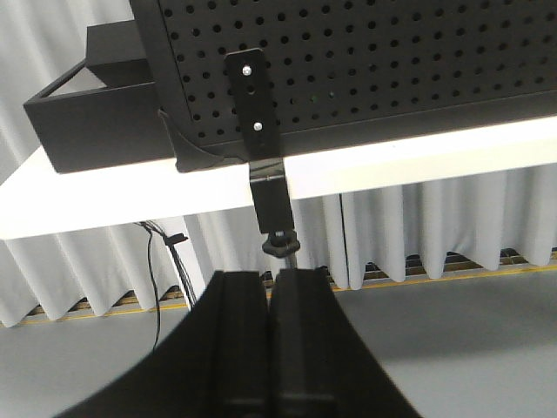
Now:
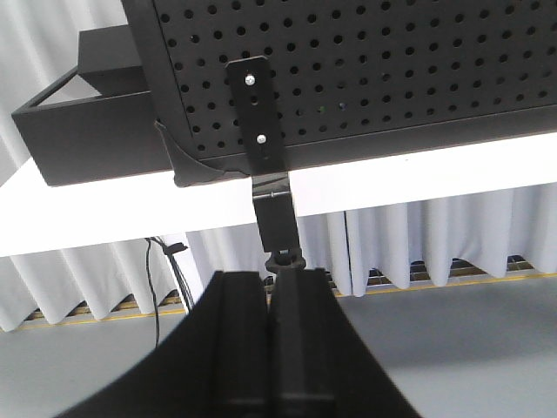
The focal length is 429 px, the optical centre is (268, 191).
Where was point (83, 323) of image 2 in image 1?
[84, 318]
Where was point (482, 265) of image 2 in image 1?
[476, 258]
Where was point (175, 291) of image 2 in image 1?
[175, 286]
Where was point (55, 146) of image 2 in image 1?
[64, 135]
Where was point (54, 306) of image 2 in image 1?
[54, 302]
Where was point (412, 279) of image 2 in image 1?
[407, 273]
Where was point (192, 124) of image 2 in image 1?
[193, 113]
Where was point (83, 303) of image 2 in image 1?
[84, 299]
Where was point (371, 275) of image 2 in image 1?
[367, 270]
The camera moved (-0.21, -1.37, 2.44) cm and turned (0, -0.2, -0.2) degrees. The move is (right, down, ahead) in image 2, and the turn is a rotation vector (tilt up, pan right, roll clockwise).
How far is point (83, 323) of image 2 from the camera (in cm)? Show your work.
Same point in image 1: (84, 318)
Lens distortion: small
With the camera's turn undone = (84, 318) rotated by (0, 0.2, 0.2) degrees = (85, 317)
Shift in y = 317 - 323 = -6 px, too small to triangulate
Estimated depth ~ 146.0 cm
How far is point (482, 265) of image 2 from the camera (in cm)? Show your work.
Same point in image 1: (476, 258)
Lens distortion: small
With the camera's turn undone = (476, 258) rotated by (0, 0.2, 0.2) degrees = (478, 259)
Shift in y = 259 - 265 = -6 px, too small to triangulate
Estimated depth ~ 132.0 cm
